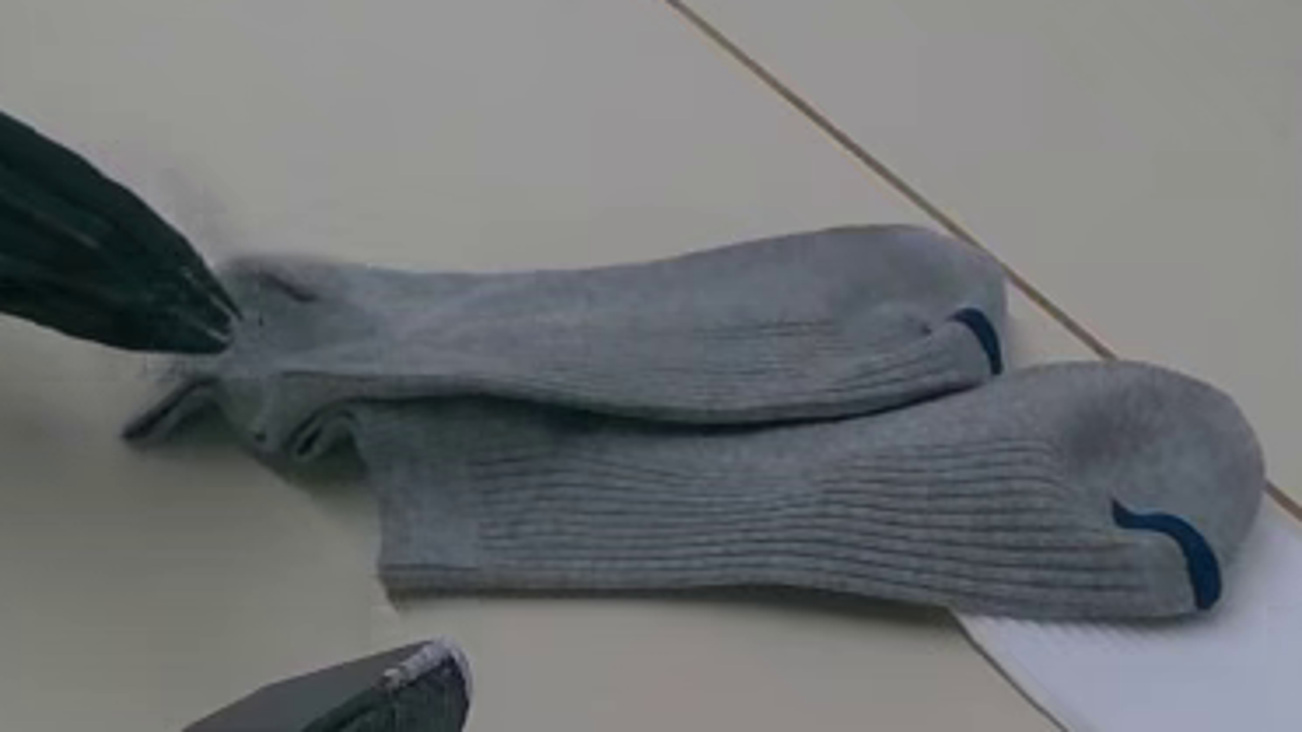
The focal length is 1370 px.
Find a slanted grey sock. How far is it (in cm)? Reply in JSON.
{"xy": [824, 323], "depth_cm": 32.0}
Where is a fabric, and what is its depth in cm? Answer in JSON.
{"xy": [1244, 723], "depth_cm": 25.0}
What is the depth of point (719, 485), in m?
0.278
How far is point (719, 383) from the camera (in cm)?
30.6
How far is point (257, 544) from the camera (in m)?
0.258
